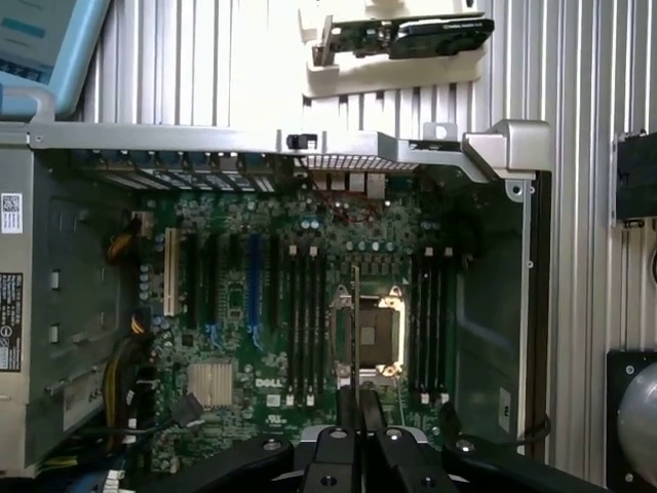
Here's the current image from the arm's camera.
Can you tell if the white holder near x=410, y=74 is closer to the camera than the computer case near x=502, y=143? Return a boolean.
False
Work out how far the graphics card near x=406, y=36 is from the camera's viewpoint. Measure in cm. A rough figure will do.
36
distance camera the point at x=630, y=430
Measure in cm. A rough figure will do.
43
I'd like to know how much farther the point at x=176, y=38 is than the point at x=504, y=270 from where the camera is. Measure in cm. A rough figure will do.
11
